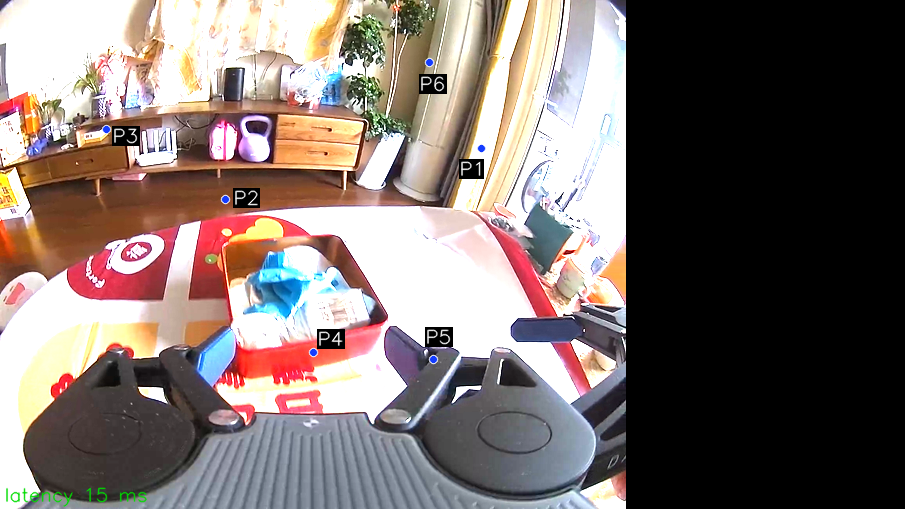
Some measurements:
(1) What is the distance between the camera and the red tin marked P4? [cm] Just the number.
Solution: 31.5
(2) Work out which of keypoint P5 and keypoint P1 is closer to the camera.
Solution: keypoint P5
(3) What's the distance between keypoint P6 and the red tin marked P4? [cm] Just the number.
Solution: 188.5
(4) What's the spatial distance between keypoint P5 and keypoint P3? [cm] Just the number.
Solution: 187.6
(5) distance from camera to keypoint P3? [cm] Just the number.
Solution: 127.0
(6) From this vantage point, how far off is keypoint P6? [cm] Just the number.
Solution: 140.9
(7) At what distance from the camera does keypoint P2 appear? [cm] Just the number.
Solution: 154.9
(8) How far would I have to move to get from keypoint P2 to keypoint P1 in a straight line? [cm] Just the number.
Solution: 152.8
